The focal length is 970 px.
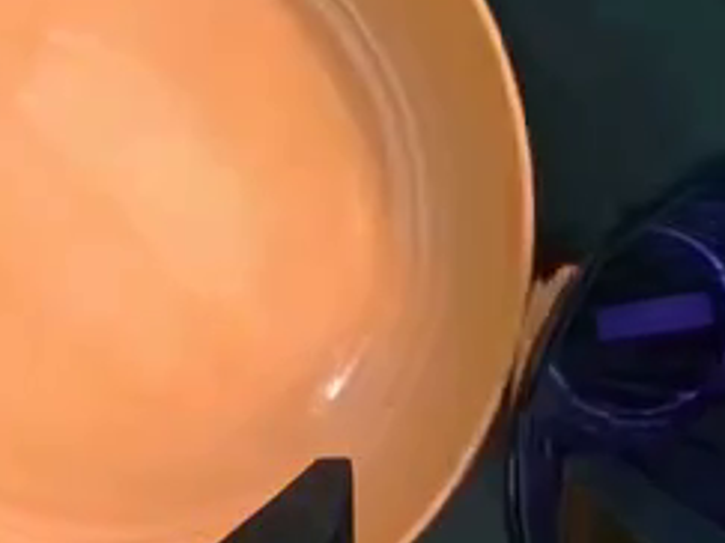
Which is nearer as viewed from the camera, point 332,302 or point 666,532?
point 666,532

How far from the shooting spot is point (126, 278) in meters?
0.285

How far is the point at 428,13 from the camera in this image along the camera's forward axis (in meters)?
0.246

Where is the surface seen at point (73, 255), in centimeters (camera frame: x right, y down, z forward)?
(-8.5, -0.5, 28.6)

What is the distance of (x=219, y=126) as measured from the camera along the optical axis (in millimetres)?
278

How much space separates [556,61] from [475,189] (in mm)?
50

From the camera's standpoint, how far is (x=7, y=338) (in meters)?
0.289

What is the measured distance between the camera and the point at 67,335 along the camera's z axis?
28.7cm

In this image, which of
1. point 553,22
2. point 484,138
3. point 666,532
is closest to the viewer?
point 666,532

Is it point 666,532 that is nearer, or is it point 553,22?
point 666,532

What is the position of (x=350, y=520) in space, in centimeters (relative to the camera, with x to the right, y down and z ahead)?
(-0.1, 2.4, 9.2)

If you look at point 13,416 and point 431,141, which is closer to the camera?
point 431,141

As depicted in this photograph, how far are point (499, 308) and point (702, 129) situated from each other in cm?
8.1

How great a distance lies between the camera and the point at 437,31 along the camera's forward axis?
0.247 m

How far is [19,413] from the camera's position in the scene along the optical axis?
0.950ft

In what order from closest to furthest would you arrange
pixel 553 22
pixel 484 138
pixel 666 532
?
pixel 666 532 → pixel 484 138 → pixel 553 22

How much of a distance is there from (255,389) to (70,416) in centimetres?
5.7

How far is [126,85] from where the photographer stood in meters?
0.280

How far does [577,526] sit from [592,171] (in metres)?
0.190

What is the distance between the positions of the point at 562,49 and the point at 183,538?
0.575 feet

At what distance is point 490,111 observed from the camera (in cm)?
24.1

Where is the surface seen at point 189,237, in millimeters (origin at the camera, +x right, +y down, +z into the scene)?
(-50, -10, 282)

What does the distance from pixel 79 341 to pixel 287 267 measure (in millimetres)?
67
